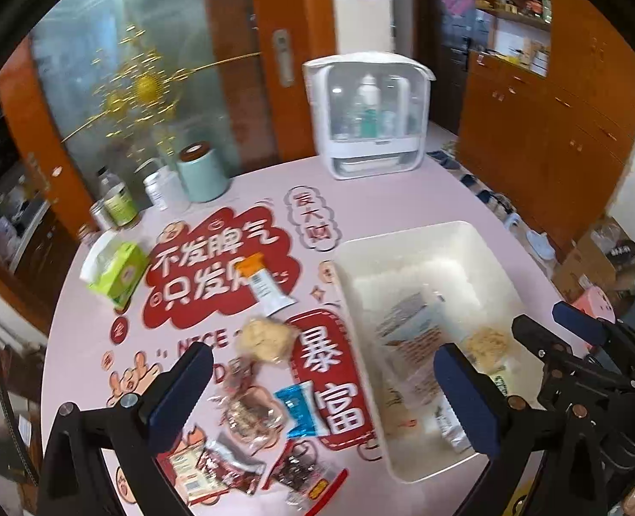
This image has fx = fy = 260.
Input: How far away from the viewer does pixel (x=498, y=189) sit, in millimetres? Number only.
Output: 1684
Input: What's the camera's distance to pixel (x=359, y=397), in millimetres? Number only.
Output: 315
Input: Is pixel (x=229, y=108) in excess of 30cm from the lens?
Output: Yes
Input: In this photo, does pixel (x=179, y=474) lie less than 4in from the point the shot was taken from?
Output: No
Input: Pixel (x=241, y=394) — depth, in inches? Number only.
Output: 11.8
